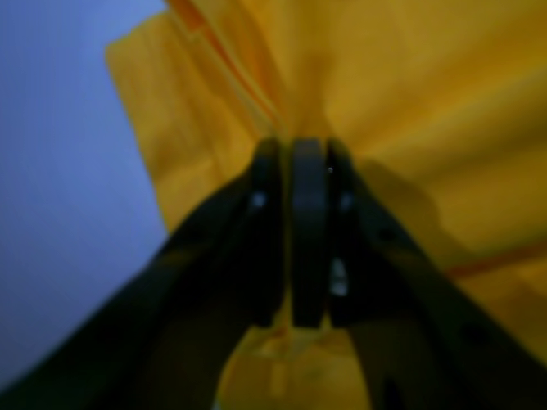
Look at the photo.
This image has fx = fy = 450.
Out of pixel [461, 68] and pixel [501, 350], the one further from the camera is pixel [461, 68].
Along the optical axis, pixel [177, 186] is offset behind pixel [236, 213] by 7.0 centimetres.
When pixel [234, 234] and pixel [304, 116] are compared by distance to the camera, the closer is pixel [234, 234].
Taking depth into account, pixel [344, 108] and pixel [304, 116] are 1.3 centimetres apart.
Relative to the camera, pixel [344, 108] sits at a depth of 13.3 centimetres.
